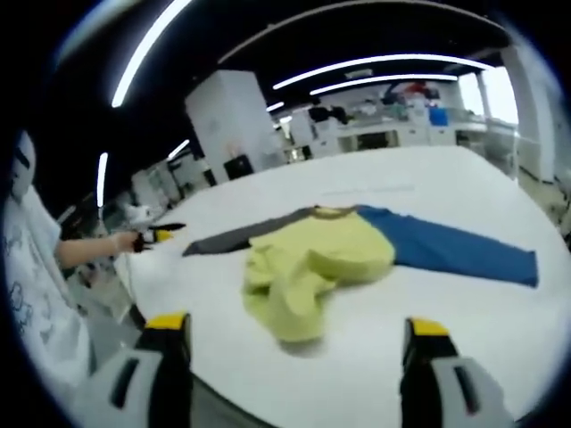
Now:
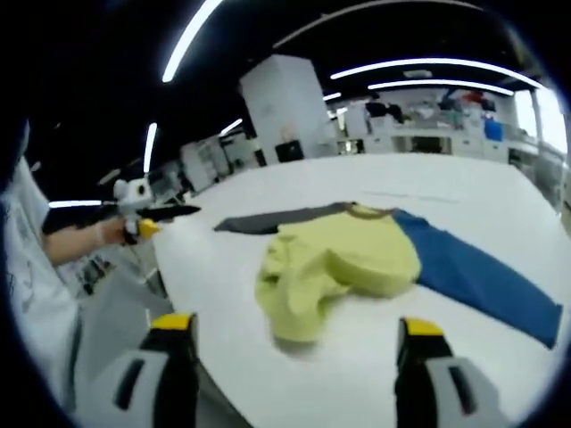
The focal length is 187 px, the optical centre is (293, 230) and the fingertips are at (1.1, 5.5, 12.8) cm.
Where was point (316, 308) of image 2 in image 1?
[315, 306]
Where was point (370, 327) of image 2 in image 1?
[366, 311]
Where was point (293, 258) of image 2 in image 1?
[276, 265]
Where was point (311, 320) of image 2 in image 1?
[313, 318]
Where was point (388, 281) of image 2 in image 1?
[370, 268]
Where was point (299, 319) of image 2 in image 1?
[301, 320]
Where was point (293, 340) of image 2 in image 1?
[298, 340]
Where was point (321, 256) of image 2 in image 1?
[305, 257]
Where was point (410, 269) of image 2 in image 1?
[387, 254]
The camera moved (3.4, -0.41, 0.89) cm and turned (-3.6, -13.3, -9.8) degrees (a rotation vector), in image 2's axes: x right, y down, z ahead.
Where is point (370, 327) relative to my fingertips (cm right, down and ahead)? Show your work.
Same point in image 1: (366, 311)
Lens distortion: too large to triangulate
Estimated depth ≈ 19.4 cm
Right of the camera ≈ 9.5 cm
Down from the camera ≈ 12.0 cm
From the fingertips = (right, down, depth) - fingertips = (9.5, 12.0, 19.4) - (1.1, 5.5, 12.8) = (8.4, 6.5, 6.6) cm
Between the fingers? no
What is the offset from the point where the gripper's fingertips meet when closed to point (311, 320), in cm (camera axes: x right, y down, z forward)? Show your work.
Same point in image 1: (313, 318)
Lens distortion: small
Corrected for the turn = (313, 318) rotated by (3.6, 13.3, 9.8) degrees = (342, 313)
Shift in x = 342 - 311 = 31 px
Pixels from centre = 342 - 293 = 49 px
Depth = (focal length * move right - pixels from centre * move ahead) / shift = (187 * 3.4 - 49 * 0.89) / 31 = (635.8 - 43.61) / 31 = 592.19 / 31 = 19.1 cm
Right of the camera ≈ 2.0 cm
Down from the camera ≈ 10.1 cm
From the fingertips = (right, down, depth) - fingertips = (2.0, 10.1, 19.1) - (1.1, 5.5, 12.8) = (0.9, 4.6, 6.3) cm
Between the fingers? no
